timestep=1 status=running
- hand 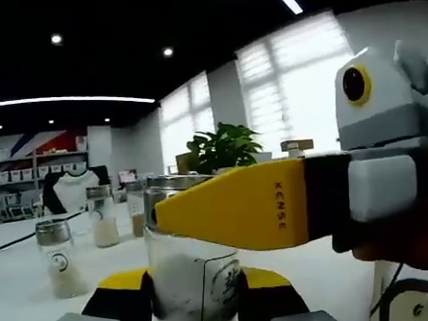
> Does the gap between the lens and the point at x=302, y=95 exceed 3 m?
nope
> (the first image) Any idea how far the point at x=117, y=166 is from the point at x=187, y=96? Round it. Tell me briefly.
Looks like 2.7 m.
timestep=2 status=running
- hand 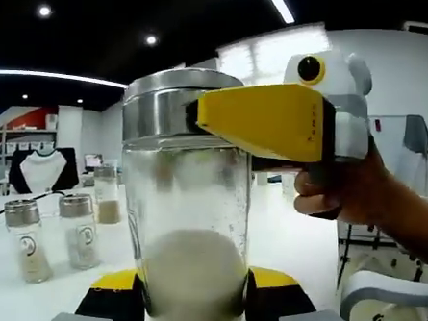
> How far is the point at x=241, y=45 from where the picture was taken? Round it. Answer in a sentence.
Its depth is about 2.6 m.
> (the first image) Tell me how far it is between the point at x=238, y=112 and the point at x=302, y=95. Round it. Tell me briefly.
Approximately 1.0 m.
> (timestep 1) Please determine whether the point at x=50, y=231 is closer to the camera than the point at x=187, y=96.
yep
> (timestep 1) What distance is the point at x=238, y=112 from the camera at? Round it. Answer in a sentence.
Its depth is about 2.9 m.
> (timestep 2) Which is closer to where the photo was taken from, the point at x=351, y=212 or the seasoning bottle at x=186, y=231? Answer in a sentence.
The seasoning bottle at x=186, y=231 is nearer the lens.
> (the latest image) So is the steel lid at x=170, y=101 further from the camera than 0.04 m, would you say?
yep
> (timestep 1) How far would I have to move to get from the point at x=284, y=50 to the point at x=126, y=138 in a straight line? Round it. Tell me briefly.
Roughly 4.6 m in a straight line.
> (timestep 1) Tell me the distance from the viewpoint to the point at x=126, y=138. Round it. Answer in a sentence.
The camera is 5.3 m from the point at x=126, y=138.
